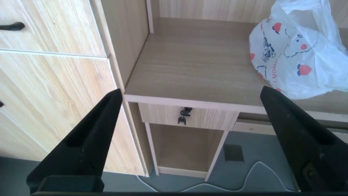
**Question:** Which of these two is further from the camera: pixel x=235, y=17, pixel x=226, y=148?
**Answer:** Pixel x=226, y=148

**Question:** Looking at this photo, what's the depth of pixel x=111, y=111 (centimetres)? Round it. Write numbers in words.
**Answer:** Eleven centimetres

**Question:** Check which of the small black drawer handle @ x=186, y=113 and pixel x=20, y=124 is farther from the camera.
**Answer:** Pixel x=20, y=124

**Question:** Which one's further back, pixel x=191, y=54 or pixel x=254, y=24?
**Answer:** Pixel x=254, y=24

